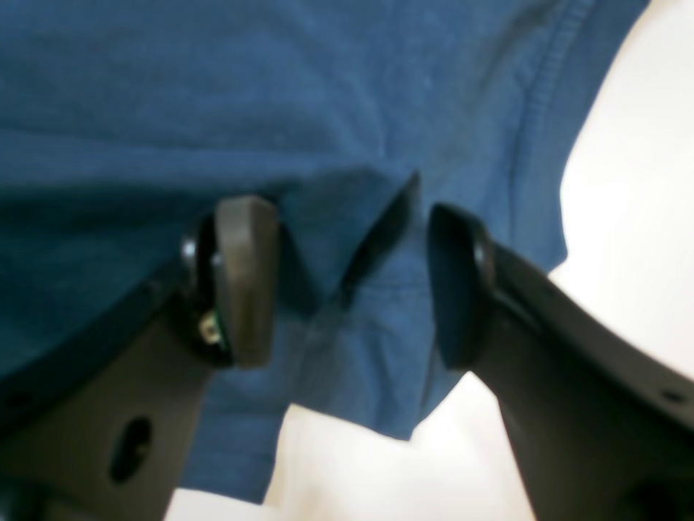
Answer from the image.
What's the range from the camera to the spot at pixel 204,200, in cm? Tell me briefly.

Roughly 13.1 cm from the viewpoint.

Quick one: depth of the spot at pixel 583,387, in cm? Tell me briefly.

Around 6.1 cm.

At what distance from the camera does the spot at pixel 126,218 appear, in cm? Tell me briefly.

12.4 cm from the camera.

